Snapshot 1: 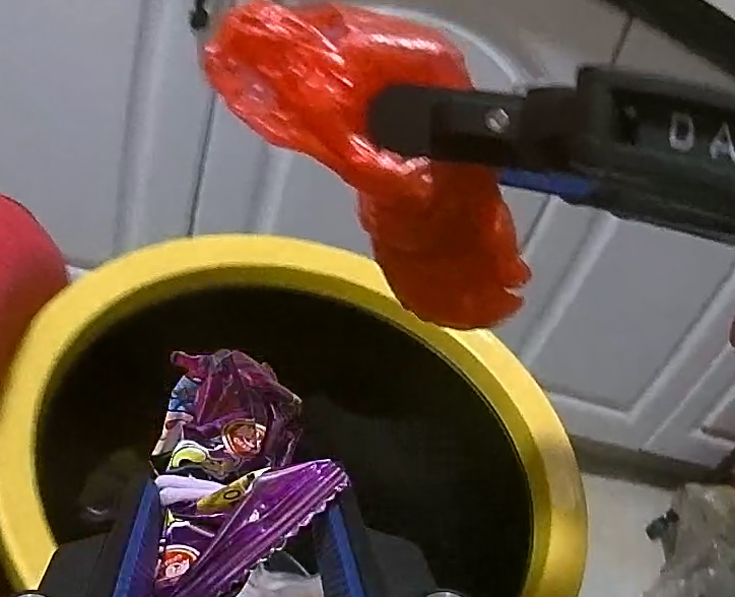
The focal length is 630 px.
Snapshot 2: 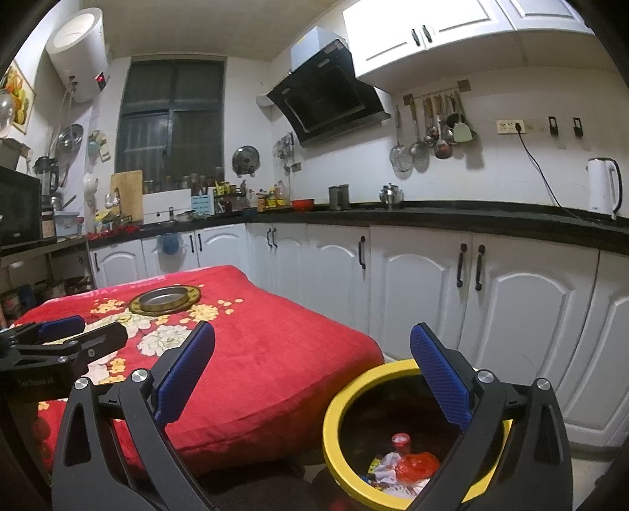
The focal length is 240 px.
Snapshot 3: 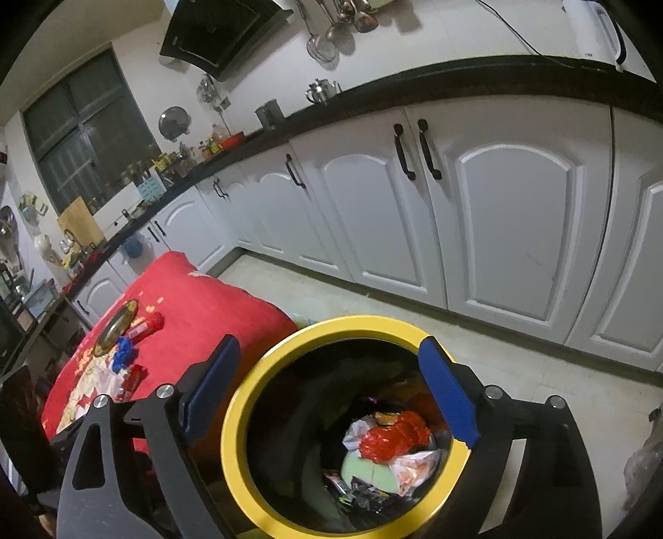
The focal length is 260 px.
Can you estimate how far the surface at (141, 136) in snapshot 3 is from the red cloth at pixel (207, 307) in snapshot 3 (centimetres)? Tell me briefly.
Straight line: 231 centimetres.
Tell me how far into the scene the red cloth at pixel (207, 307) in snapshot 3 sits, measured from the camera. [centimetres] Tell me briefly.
Roughly 36 centimetres.
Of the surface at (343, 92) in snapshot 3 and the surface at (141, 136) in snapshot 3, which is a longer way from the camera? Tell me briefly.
The surface at (141, 136) in snapshot 3 is farther.
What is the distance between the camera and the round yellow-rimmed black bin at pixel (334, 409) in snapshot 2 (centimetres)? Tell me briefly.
Close to 28 centimetres.
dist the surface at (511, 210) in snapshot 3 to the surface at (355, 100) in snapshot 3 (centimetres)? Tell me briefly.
About 38 centimetres apart.
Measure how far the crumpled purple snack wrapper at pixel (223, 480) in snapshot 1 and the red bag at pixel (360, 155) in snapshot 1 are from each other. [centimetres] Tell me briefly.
Around 9 centimetres, point to point.
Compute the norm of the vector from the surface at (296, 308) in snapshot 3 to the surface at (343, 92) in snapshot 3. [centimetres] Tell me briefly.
My estimate is 108 centimetres.
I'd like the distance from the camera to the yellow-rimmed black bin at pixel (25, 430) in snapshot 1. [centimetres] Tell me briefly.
The depth is 21 centimetres.
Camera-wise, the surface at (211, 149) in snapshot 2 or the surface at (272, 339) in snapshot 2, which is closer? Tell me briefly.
Should be the surface at (272, 339) in snapshot 2.
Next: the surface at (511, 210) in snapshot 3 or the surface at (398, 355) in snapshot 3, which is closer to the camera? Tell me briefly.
The surface at (398, 355) in snapshot 3, I think.
